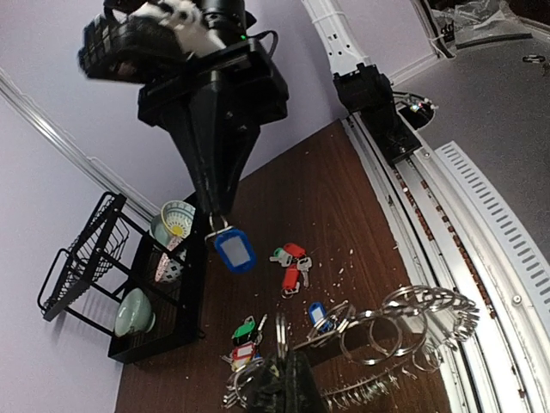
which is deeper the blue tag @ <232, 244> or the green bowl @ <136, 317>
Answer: The green bowl
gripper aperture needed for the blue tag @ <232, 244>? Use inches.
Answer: 0.8 in
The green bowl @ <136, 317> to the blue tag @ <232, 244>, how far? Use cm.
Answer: 47.8 cm
